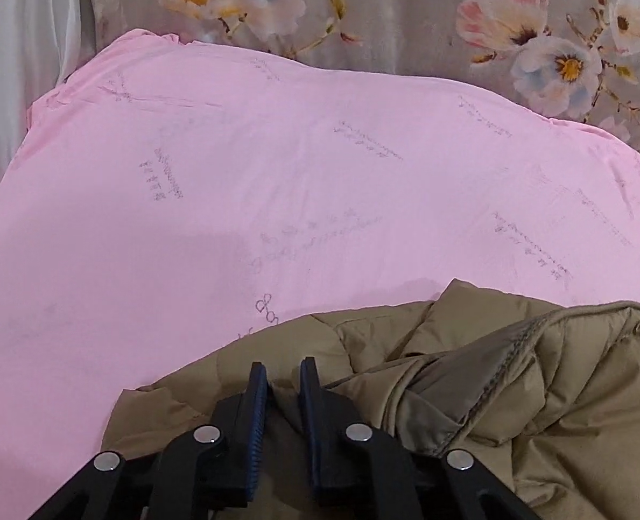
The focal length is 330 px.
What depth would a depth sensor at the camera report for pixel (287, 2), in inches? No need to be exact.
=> 18
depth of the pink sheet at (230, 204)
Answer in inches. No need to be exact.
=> 10
